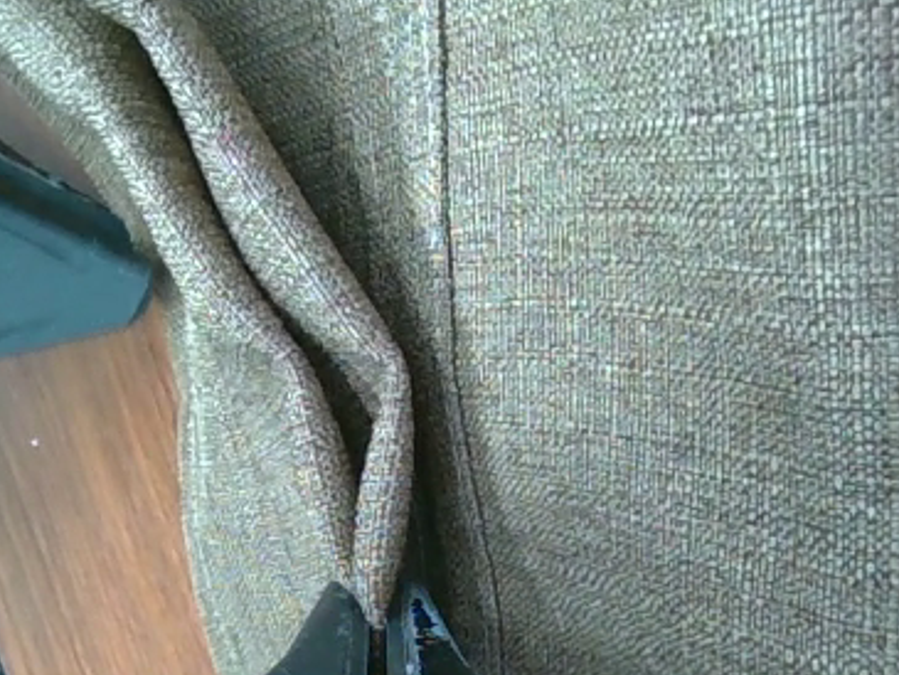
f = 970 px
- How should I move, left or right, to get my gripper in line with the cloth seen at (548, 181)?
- Right, judging by the image.
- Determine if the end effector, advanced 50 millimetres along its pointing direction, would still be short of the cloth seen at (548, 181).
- no
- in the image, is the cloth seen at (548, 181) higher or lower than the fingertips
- The cloth seen at (548, 181) is higher in the image.
